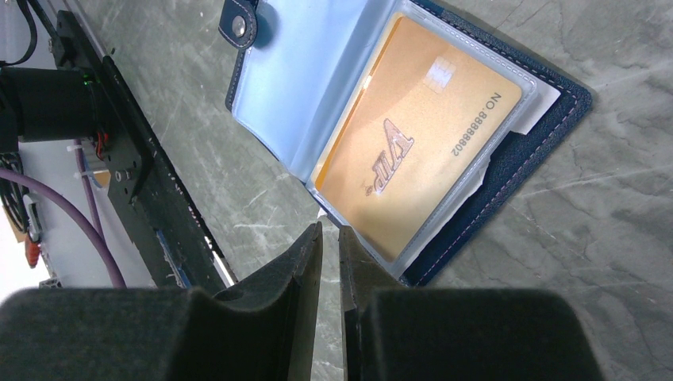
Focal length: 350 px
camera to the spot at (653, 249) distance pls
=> About 104 millimetres
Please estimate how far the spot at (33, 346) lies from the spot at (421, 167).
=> About 121 millimetres
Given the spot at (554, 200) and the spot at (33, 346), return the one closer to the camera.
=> The spot at (33, 346)
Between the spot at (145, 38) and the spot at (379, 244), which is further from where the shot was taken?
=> The spot at (145, 38)
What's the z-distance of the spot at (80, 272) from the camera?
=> About 527 millimetres
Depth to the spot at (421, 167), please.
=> About 133 millimetres
